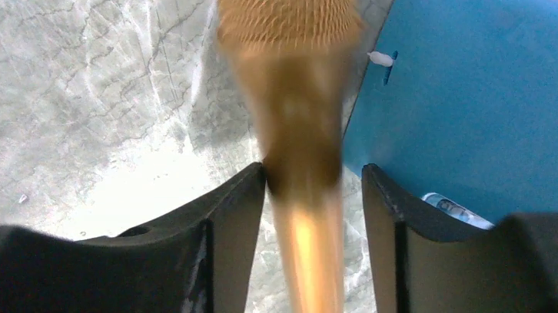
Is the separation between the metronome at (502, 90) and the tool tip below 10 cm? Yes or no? yes
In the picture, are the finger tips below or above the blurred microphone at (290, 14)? below
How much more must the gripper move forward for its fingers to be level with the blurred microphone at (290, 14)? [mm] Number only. 27
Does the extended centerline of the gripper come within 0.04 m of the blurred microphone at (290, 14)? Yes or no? no
